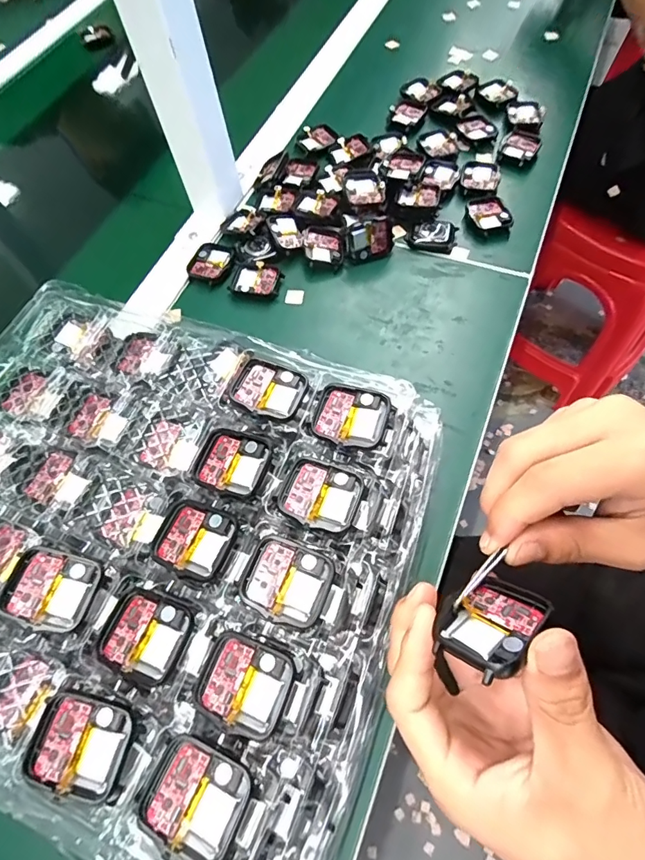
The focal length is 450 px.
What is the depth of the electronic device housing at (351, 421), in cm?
26.8
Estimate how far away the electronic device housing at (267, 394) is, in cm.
28.0
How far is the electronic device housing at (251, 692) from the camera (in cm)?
21.4
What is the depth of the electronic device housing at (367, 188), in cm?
44.1
